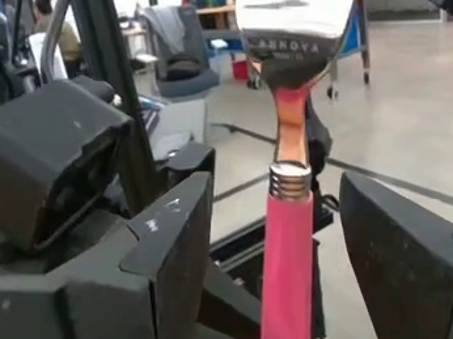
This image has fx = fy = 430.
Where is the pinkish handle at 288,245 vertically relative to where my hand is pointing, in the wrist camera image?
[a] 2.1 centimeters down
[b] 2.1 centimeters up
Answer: a
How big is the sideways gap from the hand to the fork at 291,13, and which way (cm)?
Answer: 0.4 centimeters to the right.
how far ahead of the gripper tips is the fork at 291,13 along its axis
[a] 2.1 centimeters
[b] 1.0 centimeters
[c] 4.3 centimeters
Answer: b
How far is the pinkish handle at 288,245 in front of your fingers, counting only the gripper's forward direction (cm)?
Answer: 0.9 centimeters.
